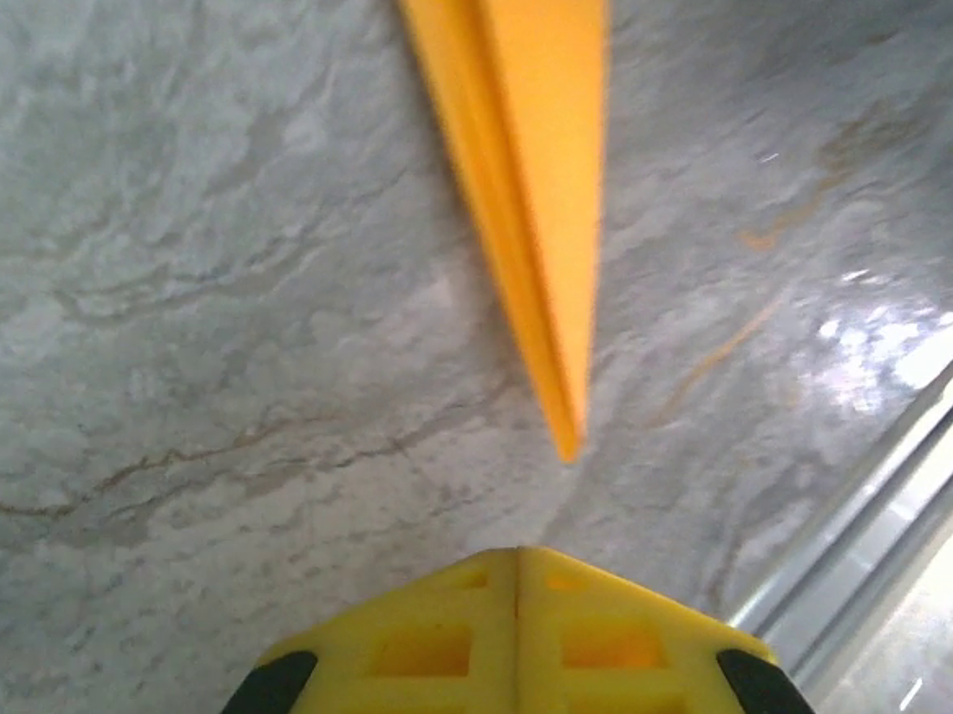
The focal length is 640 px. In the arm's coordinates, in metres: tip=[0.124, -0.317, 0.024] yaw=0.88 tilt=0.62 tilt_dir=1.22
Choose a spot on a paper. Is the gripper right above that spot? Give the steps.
Paper: at (536, 196)
Going straight down, the gripper lands at: (464, 542)
Offset right in the image: about 0.007 m
Offset up in the image: about 0.055 m
Image right, in the arm's axes = (cos(yaw), sin(yaw)) = (cos(0.88), sin(0.88)) = (0.637, 0.771)
Image up, in the arm's axes = (-sin(yaw), cos(yaw)) = (-0.771, 0.637)
Move = offset right * image right + offset up * image up = 0.007 * (0.637, 0.771) + 0.055 * (-0.771, 0.637) = (-0.038, 0.040) m
New position = tip + move = (0.124, -0.317) + (-0.038, 0.040) = (0.086, -0.277) m
Length of the move = sqrt((-0.038)^2 + 0.040^2) = 0.055 m
Lined up (within 0.02 m)? 0.055 >= 0.02, so no
